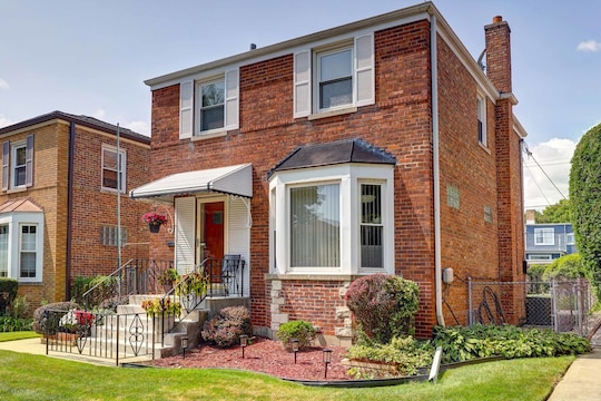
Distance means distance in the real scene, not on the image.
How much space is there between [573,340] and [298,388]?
542 cm

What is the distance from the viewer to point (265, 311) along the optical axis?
37.9 feet

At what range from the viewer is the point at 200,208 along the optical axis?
1329 centimetres

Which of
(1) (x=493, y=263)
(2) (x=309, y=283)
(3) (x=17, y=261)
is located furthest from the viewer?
(3) (x=17, y=261)

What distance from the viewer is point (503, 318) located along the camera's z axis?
45.4ft

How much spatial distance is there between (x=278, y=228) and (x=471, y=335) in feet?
14.3

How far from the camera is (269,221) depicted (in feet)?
38.8

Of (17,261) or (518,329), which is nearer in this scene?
(518,329)

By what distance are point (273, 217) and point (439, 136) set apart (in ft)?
13.2

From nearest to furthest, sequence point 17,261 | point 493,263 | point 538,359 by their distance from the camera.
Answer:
point 538,359
point 493,263
point 17,261

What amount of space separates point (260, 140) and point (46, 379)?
22.0 ft

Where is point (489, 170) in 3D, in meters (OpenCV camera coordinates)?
(5.18, -0.81, 14.10)

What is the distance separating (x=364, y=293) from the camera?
8932 millimetres

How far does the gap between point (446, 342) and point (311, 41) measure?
22.9 ft

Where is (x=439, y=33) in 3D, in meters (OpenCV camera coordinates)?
(2.88, -3.46, 10.76)

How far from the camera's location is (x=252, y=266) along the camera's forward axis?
1199 centimetres

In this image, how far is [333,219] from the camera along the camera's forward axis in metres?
10.4

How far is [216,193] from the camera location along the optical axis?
1196 centimetres

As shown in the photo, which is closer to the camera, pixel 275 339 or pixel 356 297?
pixel 356 297

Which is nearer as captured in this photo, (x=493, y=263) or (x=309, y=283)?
(x=309, y=283)

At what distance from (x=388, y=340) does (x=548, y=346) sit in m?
2.81

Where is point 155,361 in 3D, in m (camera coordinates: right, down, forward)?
(-2.62, 2.90, 9.37)

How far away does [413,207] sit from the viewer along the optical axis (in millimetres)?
10218
